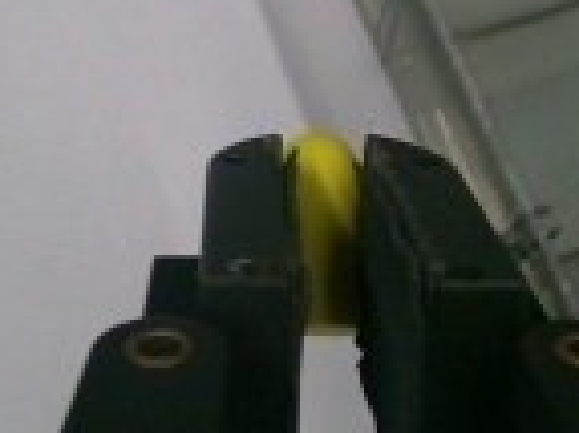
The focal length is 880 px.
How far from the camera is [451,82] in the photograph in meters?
0.138

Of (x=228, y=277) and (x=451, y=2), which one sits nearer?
(x=228, y=277)

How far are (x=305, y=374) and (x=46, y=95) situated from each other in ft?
0.248

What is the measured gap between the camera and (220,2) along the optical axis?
183 mm

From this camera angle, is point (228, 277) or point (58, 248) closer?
point (228, 277)

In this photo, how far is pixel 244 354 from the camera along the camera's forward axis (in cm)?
7.5

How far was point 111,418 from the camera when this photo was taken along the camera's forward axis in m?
0.061

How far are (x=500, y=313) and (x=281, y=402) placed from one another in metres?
0.020

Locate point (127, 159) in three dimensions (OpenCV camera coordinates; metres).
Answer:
(-0.032, -0.011, 0.173)

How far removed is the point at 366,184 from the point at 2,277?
0.097 meters

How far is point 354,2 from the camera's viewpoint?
18.1cm

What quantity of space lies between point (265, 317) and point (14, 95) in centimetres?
11.9

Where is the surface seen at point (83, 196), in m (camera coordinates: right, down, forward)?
(-0.041, -0.004, 0.171)

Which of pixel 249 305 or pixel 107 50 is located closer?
pixel 249 305

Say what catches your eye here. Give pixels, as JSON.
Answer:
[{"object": "small yellow ball", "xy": [317, 220]}]

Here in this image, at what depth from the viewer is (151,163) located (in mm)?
173

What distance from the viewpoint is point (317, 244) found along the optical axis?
0.093 meters

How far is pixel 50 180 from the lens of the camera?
0.171 m
